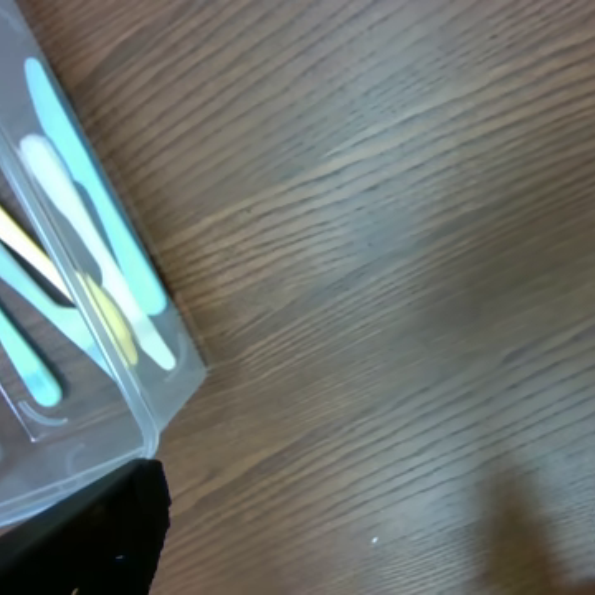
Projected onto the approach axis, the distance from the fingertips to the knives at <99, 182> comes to 27.3 cm.
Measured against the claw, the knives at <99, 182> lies left.
